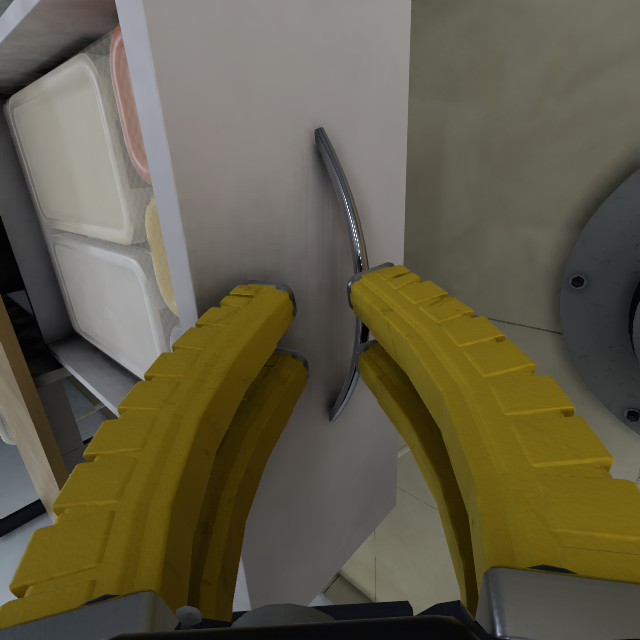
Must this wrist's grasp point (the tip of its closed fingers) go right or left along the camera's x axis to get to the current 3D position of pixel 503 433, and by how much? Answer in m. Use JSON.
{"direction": "right", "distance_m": 0.031}

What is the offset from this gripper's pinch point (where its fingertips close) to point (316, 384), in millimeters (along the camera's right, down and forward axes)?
(-4, 30, 61)

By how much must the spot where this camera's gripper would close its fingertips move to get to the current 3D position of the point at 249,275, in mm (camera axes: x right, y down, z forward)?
(-31, -22, 12)

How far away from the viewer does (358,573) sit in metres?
1.49

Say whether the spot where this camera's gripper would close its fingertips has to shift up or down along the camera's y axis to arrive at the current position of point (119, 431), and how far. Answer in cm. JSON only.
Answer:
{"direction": "down", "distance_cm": 2.0}

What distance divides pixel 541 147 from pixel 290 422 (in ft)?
2.32

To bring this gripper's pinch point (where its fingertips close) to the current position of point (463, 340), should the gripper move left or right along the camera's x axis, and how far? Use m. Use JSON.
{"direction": "right", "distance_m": 0.032}

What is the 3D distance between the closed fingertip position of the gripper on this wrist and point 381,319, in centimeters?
3.7

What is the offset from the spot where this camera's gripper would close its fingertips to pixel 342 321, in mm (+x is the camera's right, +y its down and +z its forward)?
(10, -3, 65)

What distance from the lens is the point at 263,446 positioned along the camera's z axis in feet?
0.41

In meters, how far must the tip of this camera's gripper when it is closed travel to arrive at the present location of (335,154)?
0.08

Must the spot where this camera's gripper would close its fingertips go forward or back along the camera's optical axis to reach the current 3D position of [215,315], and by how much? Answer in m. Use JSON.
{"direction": "back", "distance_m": 0.025}

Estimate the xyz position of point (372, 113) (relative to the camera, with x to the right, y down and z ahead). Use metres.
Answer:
(0.026, -0.101, 0.192)

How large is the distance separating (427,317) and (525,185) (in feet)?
2.40

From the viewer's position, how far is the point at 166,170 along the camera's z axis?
128 millimetres

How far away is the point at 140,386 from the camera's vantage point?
0.10m

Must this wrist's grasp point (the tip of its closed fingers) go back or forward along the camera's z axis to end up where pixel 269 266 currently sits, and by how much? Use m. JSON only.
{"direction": "forward", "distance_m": 0.019}

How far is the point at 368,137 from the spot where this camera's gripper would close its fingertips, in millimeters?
108

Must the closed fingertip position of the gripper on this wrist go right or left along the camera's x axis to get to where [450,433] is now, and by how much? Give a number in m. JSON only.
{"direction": "right", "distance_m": 0.024}

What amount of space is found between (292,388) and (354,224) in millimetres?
75
